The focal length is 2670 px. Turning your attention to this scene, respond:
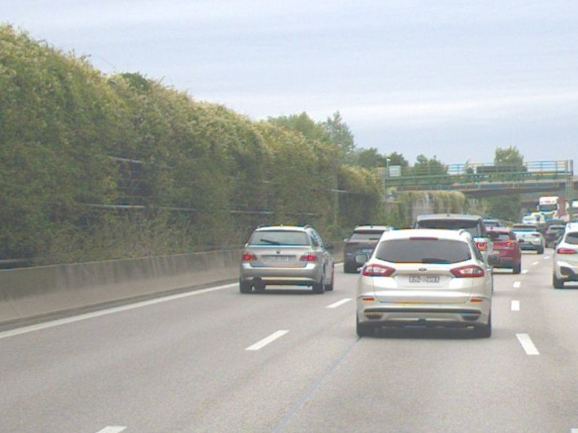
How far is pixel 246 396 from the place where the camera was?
2331 centimetres

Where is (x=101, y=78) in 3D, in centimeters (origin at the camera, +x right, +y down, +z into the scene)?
(-355, -261, 5117)

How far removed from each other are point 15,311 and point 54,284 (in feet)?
13.4

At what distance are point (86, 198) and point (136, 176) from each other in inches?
241

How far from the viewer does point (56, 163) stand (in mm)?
44759

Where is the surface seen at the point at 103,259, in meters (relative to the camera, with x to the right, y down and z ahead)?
(-3.18, 0.75, 46.28)

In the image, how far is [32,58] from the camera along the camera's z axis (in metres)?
43.2

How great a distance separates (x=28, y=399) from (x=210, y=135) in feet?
144

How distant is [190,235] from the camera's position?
2505 inches

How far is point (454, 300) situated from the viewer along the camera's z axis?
3421cm

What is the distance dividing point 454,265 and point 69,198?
42.4 ft

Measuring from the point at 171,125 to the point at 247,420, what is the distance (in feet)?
133

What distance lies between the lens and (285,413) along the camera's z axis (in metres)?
21.2

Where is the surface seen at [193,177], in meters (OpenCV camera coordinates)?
(-2.29, -0.92, 64.27)

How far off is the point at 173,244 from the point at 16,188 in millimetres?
16201

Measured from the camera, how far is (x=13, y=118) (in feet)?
136

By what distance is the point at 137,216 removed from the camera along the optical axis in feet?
180

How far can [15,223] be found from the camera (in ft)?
138
